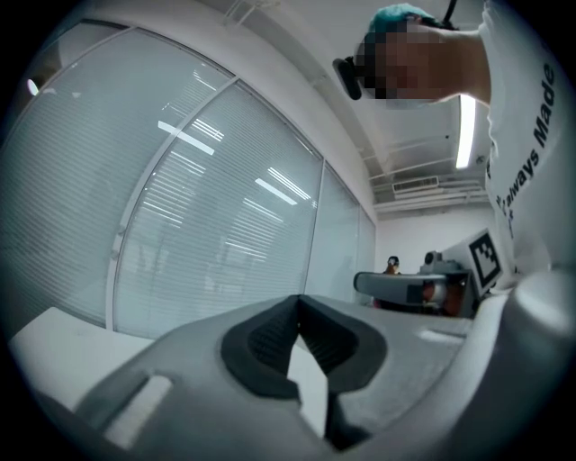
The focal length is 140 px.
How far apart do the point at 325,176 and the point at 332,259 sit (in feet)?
3.644

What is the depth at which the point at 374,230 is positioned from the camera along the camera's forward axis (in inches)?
133.06

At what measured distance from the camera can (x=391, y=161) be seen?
2821 mm

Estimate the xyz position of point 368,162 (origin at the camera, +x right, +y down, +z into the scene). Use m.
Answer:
(2.132, -1.818, 3.167)

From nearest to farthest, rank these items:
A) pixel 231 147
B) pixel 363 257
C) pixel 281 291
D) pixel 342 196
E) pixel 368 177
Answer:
pixel 231 147
pixel 281 291
pixel 342 196
pixel 363 257
pixel 368 177

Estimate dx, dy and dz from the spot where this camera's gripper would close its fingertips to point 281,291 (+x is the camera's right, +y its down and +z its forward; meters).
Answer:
(-0.083, 0.486, 1.011)

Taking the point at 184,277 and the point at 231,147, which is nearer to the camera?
the point at 184,277

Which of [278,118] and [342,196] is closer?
[278,118]

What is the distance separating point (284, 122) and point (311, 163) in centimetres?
56.6

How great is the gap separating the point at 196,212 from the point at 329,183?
1.649m

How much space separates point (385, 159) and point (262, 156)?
3427 millimetres

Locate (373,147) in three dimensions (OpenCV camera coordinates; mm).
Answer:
(1989, -1971, 2661)

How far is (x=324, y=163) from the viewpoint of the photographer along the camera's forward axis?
174.2 cm

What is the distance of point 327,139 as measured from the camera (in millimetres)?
1869

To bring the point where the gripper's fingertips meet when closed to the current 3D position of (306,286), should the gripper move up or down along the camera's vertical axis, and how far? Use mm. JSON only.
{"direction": "down", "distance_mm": 538}

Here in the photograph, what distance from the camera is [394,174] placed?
3.102 m

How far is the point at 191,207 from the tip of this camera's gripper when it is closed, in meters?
0.841

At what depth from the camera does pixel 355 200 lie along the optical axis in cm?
246.3

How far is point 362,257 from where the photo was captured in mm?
2518

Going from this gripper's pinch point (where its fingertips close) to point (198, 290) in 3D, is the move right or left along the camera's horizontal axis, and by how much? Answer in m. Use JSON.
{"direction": "left", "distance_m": 0.562}

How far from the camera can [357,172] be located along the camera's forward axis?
270.2 centimetres

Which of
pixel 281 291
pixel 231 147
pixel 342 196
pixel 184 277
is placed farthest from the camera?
pixel 342 196

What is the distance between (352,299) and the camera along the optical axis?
7.078 ft

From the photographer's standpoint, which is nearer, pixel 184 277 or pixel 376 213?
pixel 184 277

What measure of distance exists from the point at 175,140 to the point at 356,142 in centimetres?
353.9

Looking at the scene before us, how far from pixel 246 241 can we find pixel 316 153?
4.786 feet

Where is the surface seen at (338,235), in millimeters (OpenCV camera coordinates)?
(697, 85, 1866)
